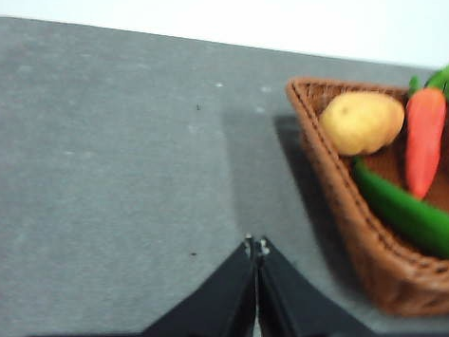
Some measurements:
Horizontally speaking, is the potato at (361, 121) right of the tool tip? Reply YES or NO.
YES

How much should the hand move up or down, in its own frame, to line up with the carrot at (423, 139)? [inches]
For the arm to point straight at the carrot at (423, 139), its up/down shift in the gripper frame is 1.9 inches down.

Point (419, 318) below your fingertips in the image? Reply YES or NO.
YES.

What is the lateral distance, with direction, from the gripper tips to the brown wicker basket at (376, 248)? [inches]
Best guess: 2.7 inches to the right.

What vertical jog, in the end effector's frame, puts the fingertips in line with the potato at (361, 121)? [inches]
The up/down move of the end effector in its own frame that lines it up with the potato at (361, 121) is 1.3 inches down.

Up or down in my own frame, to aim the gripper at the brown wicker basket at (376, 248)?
It's down.

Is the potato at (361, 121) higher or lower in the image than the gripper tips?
In the image, the potato at (361, 121) appears higher than the gripper tips.

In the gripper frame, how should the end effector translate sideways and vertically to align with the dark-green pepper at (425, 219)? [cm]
It's 12.5 centimetres to the right and 7.9 centimetres down.

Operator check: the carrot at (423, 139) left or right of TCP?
Hmm, right.

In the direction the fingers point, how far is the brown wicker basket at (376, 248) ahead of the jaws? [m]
Roughly 0.100 metres.

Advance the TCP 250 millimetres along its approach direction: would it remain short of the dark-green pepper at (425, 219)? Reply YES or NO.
NO

